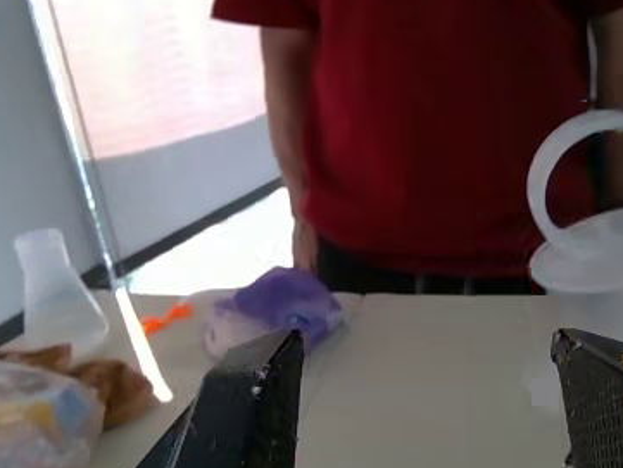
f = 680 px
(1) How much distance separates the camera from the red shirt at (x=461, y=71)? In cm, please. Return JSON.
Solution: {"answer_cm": 83}
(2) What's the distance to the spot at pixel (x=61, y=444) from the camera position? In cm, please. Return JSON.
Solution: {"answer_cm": 49}
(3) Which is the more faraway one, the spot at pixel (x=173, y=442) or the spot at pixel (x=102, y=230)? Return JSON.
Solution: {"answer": "spot at pixel (x=102, y=230)"}
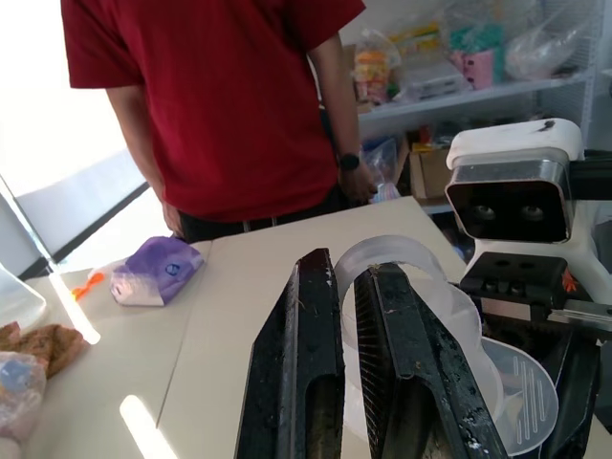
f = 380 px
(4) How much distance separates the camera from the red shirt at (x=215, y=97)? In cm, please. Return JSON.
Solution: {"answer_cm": 74}
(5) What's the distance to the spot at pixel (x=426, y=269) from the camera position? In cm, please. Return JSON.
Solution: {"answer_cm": 8}
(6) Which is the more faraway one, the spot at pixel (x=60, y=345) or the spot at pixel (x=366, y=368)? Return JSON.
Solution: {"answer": "spot at pixel (x=60, y=345)"}
